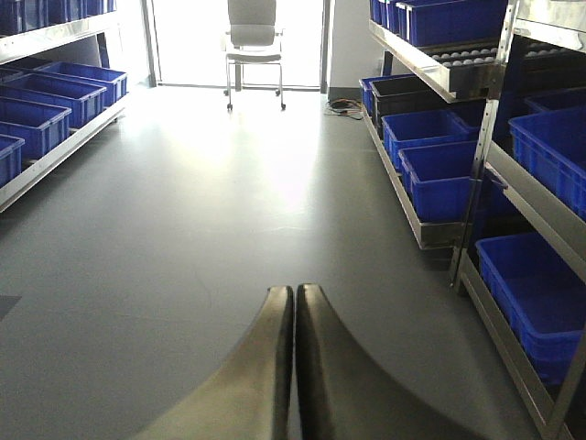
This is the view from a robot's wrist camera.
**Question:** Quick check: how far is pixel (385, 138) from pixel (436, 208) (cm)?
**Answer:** About 74.8 centimeters.

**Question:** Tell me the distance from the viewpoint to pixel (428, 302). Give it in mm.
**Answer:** Close to 1598 millimeters.

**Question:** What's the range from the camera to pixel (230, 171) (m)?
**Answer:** Approximately 2.685 meters.

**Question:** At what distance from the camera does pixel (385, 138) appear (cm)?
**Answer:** It's about 231.2 centimeters away.

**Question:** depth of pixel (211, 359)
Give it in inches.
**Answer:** Approximately 53.7 inches.

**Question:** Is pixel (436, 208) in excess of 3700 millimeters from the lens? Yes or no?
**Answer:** No

